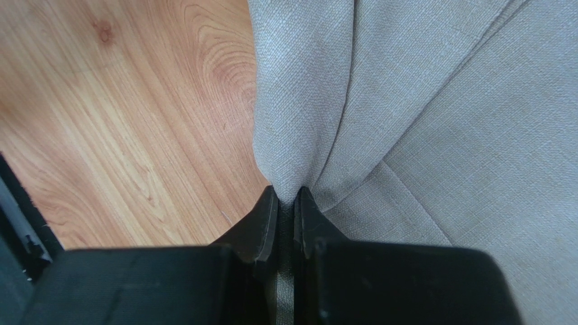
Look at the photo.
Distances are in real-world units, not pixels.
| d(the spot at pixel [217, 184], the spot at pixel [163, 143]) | 41 mm. |
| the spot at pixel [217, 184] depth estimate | 167 mm. |
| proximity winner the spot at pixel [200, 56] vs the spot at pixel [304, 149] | The spot at pixel [304, 149]. |
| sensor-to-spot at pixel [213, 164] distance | 166 mm. |
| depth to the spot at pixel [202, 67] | 160 mm. |
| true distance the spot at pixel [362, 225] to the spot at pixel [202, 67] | 120 mm. |
